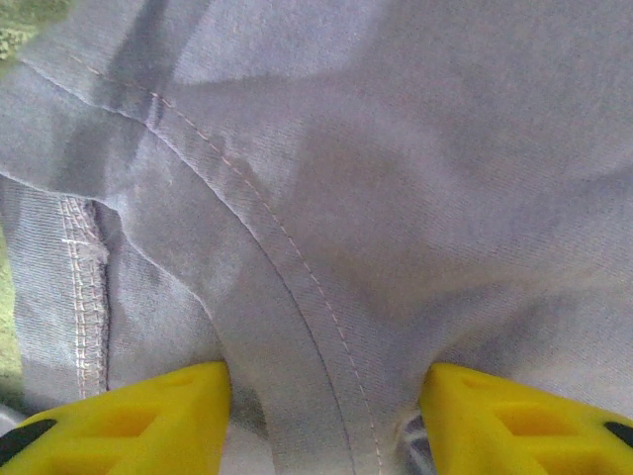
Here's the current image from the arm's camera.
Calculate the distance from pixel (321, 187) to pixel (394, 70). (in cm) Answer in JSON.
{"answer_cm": 2.6}
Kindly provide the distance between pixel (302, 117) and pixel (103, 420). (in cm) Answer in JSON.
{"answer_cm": 6.6}
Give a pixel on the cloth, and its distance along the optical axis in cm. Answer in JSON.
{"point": [298, 248], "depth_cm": 8.3}
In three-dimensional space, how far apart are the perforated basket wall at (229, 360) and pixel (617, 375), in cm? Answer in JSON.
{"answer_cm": null}
